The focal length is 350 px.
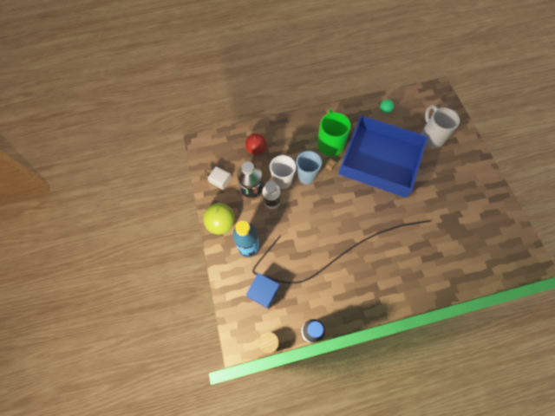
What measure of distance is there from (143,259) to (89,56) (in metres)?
1.354

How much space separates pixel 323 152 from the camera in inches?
39.83

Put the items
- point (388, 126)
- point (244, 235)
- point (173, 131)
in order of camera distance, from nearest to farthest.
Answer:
1. point (244, 235)
2. point (388, 126)
3. point (173, 131)

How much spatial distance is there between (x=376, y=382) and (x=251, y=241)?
978mm

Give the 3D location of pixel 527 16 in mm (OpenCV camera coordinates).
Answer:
(1558, -1196, 2149)

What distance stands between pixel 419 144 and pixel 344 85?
3.556ft

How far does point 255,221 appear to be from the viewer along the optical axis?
94.2 cm

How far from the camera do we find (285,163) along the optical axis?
94.2 centimetres

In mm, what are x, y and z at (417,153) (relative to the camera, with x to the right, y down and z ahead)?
(409, -158, 1008)

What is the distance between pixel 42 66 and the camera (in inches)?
81.31

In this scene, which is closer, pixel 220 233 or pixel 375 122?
pixel 220 233

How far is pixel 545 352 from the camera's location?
4.665 ft

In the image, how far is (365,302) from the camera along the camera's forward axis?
85.6 centimetres

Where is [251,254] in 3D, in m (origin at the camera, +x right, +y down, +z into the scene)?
(-0.067, 0.118, 0.878)

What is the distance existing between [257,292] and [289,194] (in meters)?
0.297

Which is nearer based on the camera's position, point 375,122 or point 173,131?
point 375,122

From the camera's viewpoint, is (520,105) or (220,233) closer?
(220,233)

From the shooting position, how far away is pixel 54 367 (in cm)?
143.5

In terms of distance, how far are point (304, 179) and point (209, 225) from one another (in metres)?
0.287

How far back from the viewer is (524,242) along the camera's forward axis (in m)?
0.906

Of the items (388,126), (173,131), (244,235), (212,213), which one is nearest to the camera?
(244,235)

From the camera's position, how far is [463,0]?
2.212 meters

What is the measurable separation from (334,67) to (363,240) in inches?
56.70
